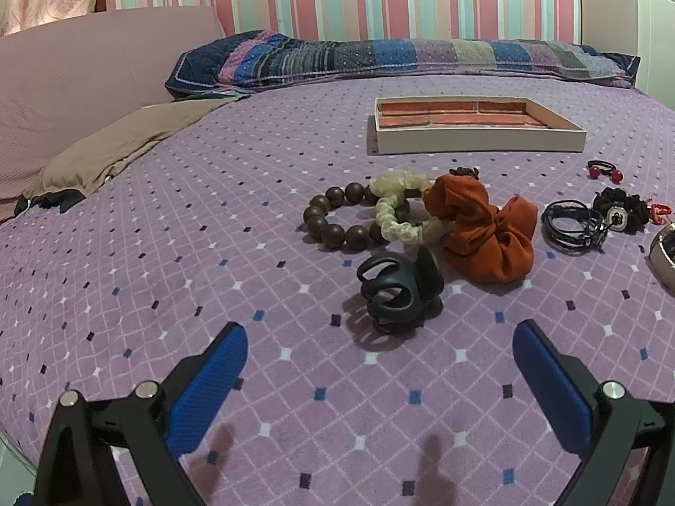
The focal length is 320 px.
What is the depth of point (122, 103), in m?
0.877
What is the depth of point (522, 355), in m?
0.099
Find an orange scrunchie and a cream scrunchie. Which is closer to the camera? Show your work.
Orange scrunchie: pixel (489, 246), depth: about 21.3 cm
Cream scrunchie: pixel (390, 185), depth: about 26.4 cm
Depths: 21.3 < 26.4
Answer: orange scrunchie
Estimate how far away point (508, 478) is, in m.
0.113
